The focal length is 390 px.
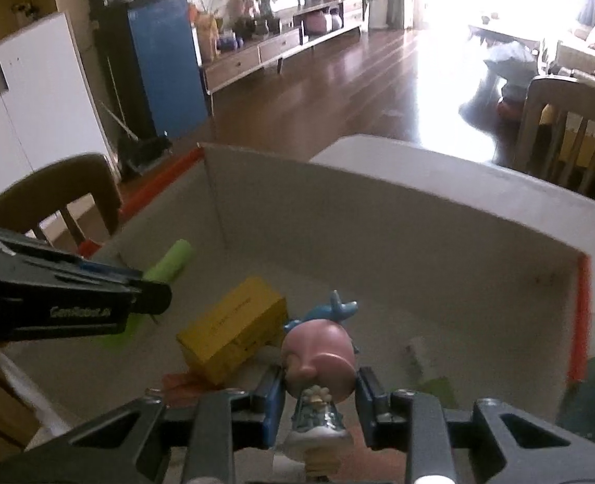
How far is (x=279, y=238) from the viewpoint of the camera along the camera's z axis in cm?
31.0

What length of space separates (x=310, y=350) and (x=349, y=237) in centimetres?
15.2

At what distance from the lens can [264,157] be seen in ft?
0.871

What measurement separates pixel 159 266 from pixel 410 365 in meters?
0.179

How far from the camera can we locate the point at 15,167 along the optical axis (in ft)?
4.406

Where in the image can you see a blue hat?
(319, 313)

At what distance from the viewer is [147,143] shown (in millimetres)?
1956

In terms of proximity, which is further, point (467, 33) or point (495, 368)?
point (467, 33)

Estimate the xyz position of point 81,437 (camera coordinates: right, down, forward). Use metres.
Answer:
(-0.047, 0.039, 0.065)

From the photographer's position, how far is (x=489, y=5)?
11.200 feet

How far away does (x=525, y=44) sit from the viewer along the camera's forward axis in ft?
7.260

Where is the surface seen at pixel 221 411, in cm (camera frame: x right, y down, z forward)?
(-1.8, 3.9, 8.2)

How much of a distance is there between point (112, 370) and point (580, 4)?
4922 mm

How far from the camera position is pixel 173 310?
1.013ft

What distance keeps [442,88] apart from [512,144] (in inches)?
33.53

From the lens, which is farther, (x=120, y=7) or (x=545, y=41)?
(x=545, y=41)

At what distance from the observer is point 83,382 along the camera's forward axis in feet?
0.773
